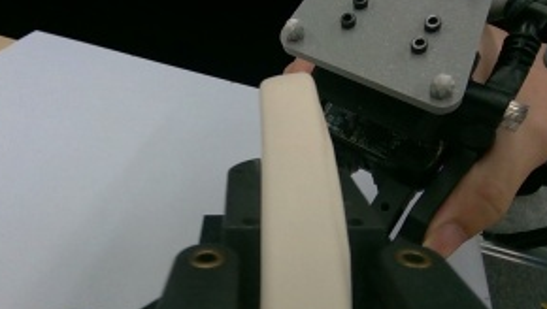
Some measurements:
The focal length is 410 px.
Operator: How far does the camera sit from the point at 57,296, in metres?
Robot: 0.238 metres
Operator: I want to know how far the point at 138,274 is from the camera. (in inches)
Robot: 10.3 inches
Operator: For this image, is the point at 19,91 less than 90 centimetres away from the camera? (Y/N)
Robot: Y
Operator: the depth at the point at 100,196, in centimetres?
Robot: 30.5 centimetres
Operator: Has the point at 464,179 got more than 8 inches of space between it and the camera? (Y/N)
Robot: N
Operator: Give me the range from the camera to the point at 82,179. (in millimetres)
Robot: 314 millimetres
